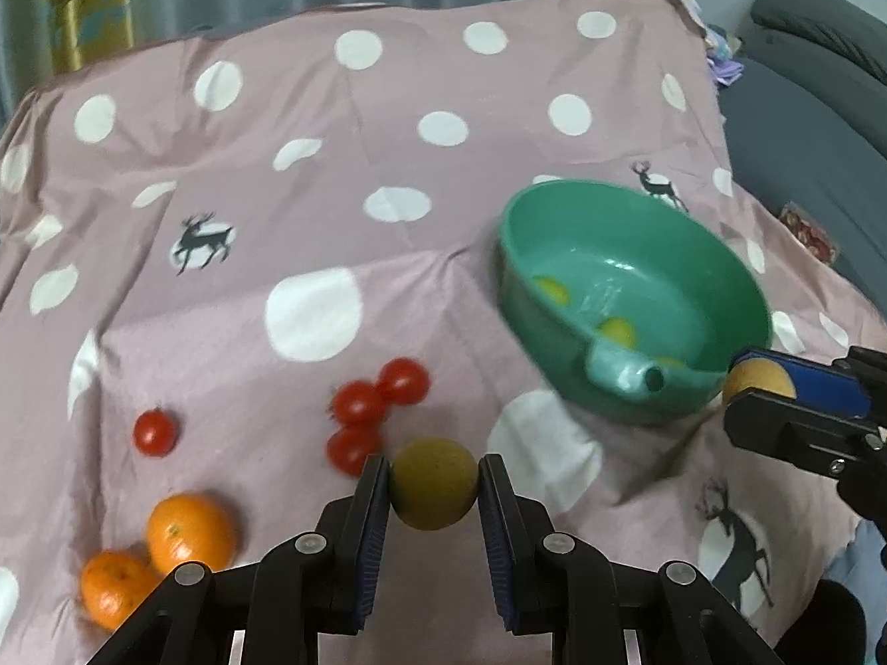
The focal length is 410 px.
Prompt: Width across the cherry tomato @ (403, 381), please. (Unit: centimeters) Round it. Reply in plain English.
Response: Width-wise, the cherry tomato @ (403, 381) comes in at 3 centimetres.

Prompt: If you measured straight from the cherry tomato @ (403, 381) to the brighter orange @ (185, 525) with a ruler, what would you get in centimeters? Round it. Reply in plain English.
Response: The vector from the cherry tomato @ (403, 381) to the brighter orange @ (185, 525) has a length of 14 centimetres.

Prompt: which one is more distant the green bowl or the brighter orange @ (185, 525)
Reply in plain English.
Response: Checking the green bowl against the brighter orange @ (185, 525), the farther from the camera turns out to be the green bowl.

